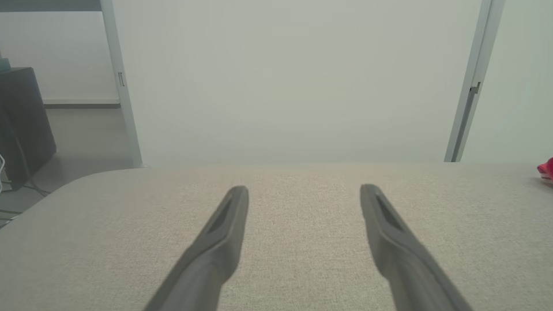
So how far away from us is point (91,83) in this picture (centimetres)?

Around 279.1 cm.

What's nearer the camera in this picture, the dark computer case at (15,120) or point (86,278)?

Point (86,278) is closest.

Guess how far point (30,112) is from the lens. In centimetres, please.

The depth is 147.4 cm.

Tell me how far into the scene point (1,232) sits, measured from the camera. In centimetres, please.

I'd say 38.6 cm.

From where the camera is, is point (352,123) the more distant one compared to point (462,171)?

Yes.

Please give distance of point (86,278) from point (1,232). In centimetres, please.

About 20.0 cm.

